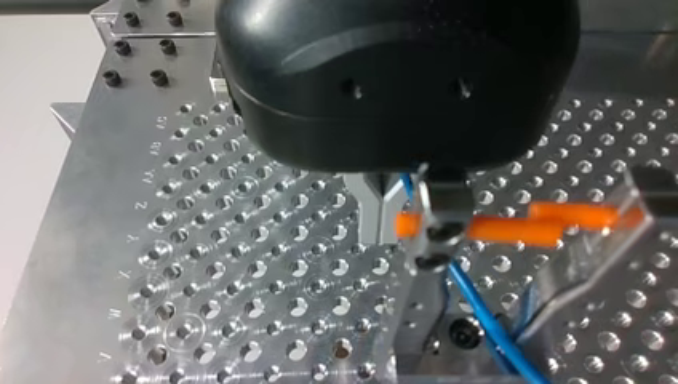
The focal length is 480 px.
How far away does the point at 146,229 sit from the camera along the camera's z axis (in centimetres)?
24.9

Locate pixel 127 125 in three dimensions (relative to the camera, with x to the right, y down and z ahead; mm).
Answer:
(-129, -48, 289)

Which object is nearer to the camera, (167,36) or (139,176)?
(139,176)

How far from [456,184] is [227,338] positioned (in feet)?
0.612

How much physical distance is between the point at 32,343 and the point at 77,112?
0.528 feet

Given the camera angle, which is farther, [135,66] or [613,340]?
[135,66]

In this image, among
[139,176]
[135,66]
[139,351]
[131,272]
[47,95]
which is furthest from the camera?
[47,95]

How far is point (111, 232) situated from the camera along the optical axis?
24.8cm

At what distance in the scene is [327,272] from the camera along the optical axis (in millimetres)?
236

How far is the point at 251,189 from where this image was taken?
0.264 meters

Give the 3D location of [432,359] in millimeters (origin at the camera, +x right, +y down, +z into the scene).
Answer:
(16, 28, 90)

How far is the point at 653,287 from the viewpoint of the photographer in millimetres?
234

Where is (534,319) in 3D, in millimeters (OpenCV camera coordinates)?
(31, 18, 80)

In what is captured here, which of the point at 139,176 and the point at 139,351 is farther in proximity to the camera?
the point at 139,176

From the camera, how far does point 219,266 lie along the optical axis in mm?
239

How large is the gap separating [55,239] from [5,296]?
0.153 feet

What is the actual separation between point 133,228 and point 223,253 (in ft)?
0.164

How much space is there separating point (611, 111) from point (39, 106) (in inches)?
15.04

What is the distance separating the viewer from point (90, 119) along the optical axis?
0.956ft

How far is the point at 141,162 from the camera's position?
0.898 ft

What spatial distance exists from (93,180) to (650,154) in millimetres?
314

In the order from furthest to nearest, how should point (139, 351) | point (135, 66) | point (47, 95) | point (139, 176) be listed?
point (47, 95) → point (135, 66) → point (139, 176) → point (139, 351)

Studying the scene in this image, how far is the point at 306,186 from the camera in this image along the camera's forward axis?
26.5 cm
